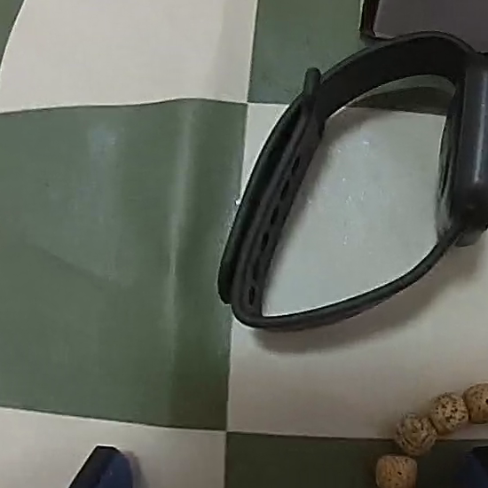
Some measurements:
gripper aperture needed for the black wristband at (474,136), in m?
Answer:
0.048 meters
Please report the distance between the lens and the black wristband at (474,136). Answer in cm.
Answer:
9.5 centimeters
